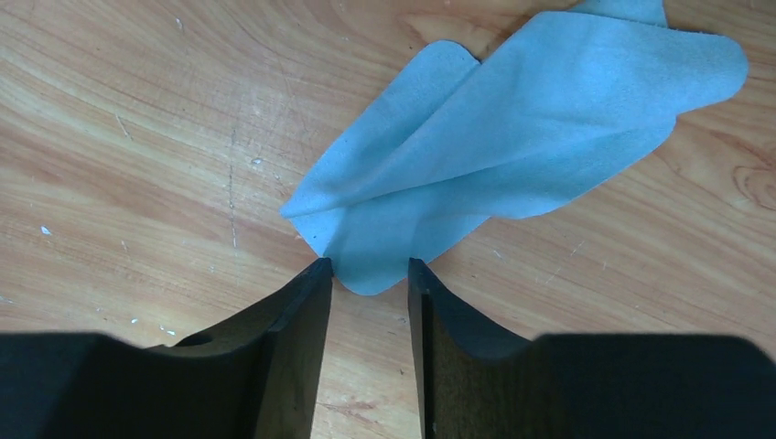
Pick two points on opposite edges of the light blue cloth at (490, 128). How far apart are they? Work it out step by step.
Actual size ~ 14.3 cm
Edges: (292, 222), (693, 32)
Size in pixels = sqrt((693 - 292)**2 + (222 - 32)**2) = 444 px
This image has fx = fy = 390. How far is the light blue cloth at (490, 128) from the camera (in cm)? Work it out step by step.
Depth = focal length * actual size / size in pixels = 390 * 14.3 / 444 = 12.6 cm
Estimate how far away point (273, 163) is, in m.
0.139
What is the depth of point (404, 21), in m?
0.122
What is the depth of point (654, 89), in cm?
12.1
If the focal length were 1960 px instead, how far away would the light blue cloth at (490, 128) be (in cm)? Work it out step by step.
Depth = focal length * actual size / size in pixels = 1960 * 14.3 / 444 = 63.1 cm
